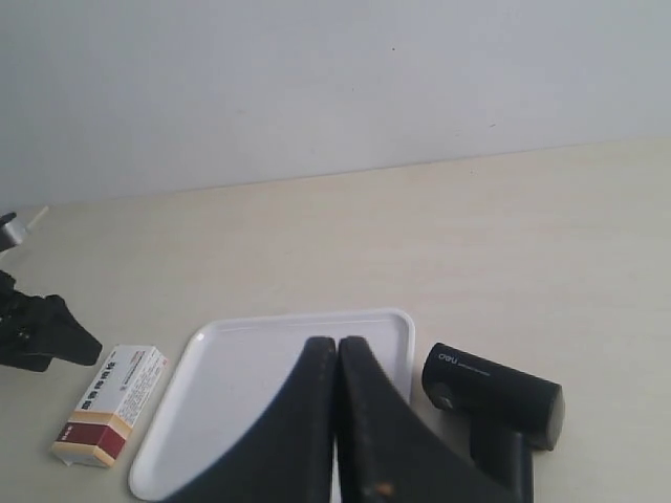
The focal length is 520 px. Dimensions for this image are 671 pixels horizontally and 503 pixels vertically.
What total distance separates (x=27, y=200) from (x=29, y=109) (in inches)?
10.65

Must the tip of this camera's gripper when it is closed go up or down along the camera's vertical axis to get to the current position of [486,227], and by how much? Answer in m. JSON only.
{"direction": "up", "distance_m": 0.036}

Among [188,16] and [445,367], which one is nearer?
[445,367]

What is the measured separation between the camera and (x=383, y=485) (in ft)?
0.209

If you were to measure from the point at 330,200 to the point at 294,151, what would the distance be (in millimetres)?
99

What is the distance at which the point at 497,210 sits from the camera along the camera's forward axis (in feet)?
1.963

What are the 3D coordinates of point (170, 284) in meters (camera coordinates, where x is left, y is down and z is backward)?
(0.225, 0.072, -0.712)

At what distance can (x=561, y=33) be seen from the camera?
0.547 m

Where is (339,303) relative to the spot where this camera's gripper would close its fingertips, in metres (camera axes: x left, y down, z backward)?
(-0.006, 0.048, -0.455)

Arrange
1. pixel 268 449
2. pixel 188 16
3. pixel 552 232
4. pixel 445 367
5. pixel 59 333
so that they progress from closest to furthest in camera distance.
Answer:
pixel 268 449 → pixel 445 367 → pixel 59 333 → pixel 552 232 → pixel 188 16

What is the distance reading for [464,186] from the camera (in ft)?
2.129

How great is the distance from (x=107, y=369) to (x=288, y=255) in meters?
0.247

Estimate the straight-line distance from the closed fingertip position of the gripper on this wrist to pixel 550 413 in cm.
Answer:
28.7

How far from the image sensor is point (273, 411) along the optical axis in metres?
0.084

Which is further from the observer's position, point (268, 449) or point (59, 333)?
point (59, 333)

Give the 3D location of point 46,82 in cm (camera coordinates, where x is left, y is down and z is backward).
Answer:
(43.5, -22.6, -78.9)

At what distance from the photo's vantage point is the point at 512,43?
56.7 cm

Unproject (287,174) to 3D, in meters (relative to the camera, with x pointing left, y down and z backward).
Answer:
(0.072, -0.089, -0.799)

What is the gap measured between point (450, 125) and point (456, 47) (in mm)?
103

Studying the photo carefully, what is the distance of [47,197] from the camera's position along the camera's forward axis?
1.014m

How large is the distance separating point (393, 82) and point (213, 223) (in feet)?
1.128

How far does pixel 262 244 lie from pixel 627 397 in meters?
0.459

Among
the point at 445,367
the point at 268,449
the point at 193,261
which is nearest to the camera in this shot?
the point at 268,449

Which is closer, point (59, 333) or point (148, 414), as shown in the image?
point (59, 333)

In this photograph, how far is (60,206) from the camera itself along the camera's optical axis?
1.022 meters

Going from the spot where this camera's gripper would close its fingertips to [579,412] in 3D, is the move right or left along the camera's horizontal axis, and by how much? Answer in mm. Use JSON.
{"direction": "right", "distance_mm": 190}

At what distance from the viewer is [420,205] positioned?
64.9 centimetres
